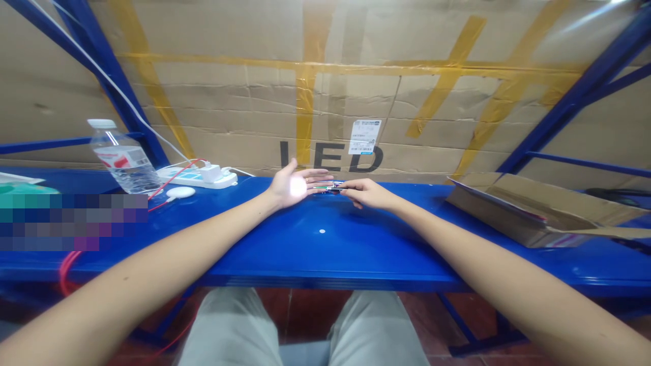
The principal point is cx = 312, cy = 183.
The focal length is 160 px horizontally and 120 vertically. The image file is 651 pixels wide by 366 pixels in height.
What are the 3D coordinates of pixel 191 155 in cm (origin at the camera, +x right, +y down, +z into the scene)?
(-39.8, -12.2, 52.8)

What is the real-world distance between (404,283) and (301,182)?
467 mm

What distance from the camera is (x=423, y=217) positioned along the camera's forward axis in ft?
0.886

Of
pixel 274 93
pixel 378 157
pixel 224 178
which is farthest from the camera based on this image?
pixel 378 157

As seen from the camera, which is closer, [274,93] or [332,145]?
[274,93]

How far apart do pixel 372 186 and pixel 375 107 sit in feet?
0.973

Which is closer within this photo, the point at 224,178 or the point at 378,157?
the point at 224,178

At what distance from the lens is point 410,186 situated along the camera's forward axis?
574mm

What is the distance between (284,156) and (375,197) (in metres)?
0.346

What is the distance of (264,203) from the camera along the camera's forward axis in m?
0.285

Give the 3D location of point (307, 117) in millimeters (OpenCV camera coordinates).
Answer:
(-15, -242, 447)

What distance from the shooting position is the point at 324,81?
15.49 inches

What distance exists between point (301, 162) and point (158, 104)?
0.421 meters

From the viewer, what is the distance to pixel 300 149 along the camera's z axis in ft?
1.669

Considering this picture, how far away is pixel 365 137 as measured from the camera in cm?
47.5

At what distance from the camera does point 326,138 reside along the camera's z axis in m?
0.483

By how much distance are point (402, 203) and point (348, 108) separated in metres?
0.346

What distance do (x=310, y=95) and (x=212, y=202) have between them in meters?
0.480

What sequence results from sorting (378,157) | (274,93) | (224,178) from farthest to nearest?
1. (378,157)
2. (224,178)
3. (274,93)

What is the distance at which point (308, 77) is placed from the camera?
1.268 ft

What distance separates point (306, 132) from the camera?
1.552 feet

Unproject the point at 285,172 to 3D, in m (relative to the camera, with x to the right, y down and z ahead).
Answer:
(-0.054, -0.029, 0.315)
